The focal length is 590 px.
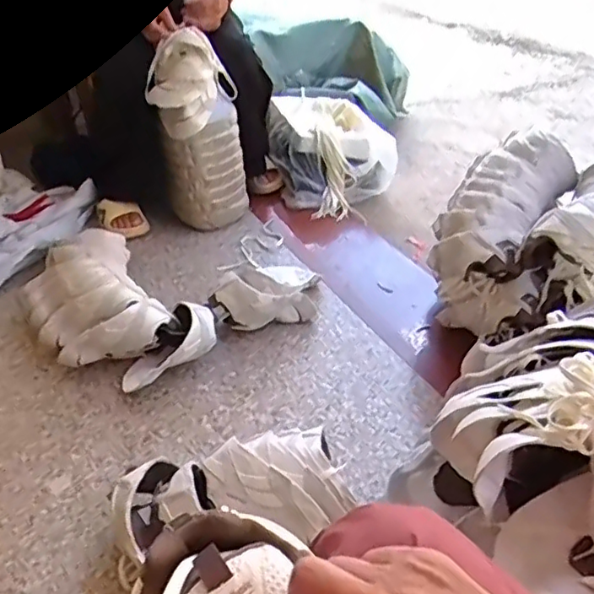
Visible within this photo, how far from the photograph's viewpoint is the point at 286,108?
6.181 feet

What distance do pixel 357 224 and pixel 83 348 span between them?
2.572 feet

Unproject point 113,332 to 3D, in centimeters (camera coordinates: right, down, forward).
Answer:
(-32.4, 6.3, 104.3)

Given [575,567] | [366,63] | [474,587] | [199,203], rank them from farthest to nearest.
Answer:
[366,63]
[199,203]
[575,567]
[474,587]

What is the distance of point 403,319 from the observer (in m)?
1.251

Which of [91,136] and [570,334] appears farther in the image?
[91,136]

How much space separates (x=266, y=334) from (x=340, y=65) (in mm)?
1272

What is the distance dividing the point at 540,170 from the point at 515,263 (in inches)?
8.93

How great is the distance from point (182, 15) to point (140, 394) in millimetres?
842

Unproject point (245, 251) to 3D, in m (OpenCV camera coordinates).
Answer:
(-0.127, -0.111, 1.449)

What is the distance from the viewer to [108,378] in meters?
1.112

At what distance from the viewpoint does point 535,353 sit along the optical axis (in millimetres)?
764

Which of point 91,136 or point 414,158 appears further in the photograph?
point 414,158

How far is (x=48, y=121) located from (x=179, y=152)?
0.556 m

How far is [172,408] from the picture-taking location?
1.054 metres

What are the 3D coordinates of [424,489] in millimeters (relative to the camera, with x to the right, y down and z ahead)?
(189, 286, 875)

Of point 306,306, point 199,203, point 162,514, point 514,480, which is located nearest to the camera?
point 514,480

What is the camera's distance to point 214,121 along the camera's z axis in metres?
1.361

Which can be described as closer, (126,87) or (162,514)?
(162,514)

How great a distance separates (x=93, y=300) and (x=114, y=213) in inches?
17.95

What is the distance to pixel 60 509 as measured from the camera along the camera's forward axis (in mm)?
900

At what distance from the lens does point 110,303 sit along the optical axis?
43.73 inches

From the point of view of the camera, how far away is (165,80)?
1263 millimetres
